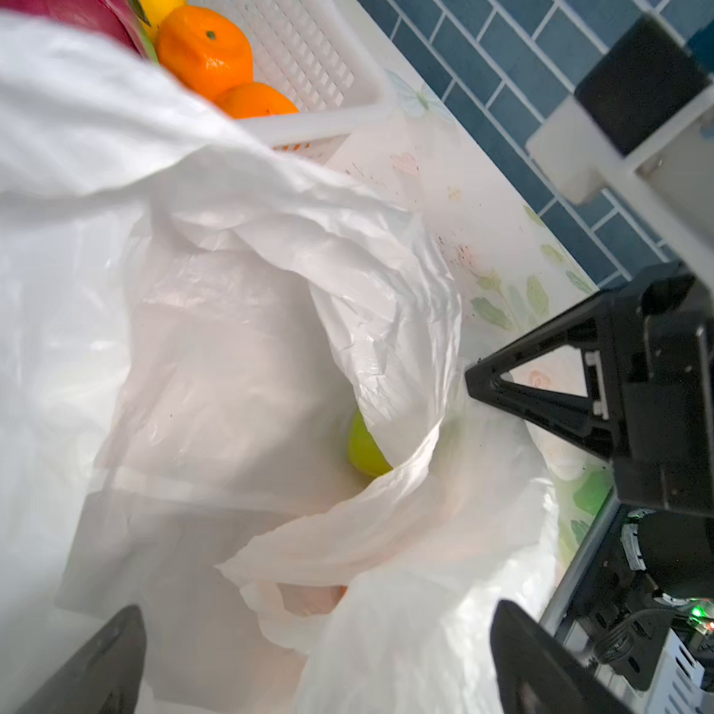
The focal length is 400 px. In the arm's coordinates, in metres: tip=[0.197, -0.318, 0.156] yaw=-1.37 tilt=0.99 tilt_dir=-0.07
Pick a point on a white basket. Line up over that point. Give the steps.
White basket: pixel (316, 63)
Going straight down, the gripper lands at: (209, 615)
Offset right in the picture ≈ 0.030 m
Offset up in the picture ≈ 0.363 m
Picture right, in the arm's axes = (cos(yaw), sin(yaw)) = (cos(-1.37), sin(-1.37)) = (0.199, -0.980)
Picture up, in the arm's axes = (-sin(yaw), cos(yaw)) = (0.980, 0.199)
Move = offset right × picture right + offset up × picture up = 0.030 × (0.199, -0.980) + 0.363 × (0.980, 0.199) = (0.362, 0.043) m
New position = tip + move = (0.197, -0.318) + (0.362, 0.043) = (0.559, -0.275) m
Distance to move = √(0.362² + 0.043²) = 0.365 m
Lined up before the move (within 0.02 m)? 0.365 ≥ 0.02, so no
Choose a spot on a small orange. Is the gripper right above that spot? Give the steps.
Small orange: pixel (201, 43)
Going straight down, the gripper lands at: (209, 615)
Offset right in the picture ≈ -0.056 m
Offset up in the picture ≈ 0.367 m
Picture right, in the arm's axes = (cos(yaw), sin(yaw)) = (cos(-1.37), sin(-1.37)) = (0.199, -0.980)
Picture up, in the arm's axes = (-sin(yaw), cos(yaw)) = (0.980, 0.199)
Move = offset right × picture right + offset up × picture up = -0.056 × (0.199, -0.980) + 0.367 × (0.980, 0.199) = (0.349, 0.128) m
New position = tip + move = (0.197, -0.318) + (0.349, 0.128) = (0.546, -0.190) m
Distance to move = √(0.349² + 0.128²) = 0.372 m
Lined up (within 0.02 m)? 0.372 ≥ 0.02, so no
